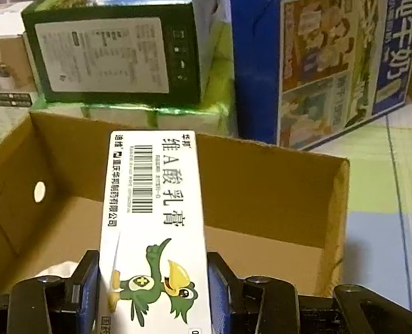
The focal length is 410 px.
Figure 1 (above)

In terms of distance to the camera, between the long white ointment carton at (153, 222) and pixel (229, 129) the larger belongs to pixel (229, 129).
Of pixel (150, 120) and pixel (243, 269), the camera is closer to pixel (243, 269).
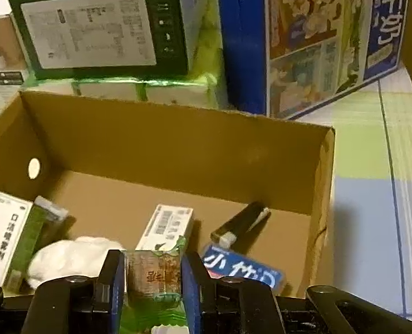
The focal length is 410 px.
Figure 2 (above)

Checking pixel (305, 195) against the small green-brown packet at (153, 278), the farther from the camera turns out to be pixel (305, 195).
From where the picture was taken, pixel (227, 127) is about 387 mm away.
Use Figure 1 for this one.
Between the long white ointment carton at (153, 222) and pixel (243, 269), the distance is 303 mm.
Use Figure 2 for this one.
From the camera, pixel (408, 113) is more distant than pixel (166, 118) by 156 mm.
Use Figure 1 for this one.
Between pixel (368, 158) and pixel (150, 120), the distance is 298 mm.
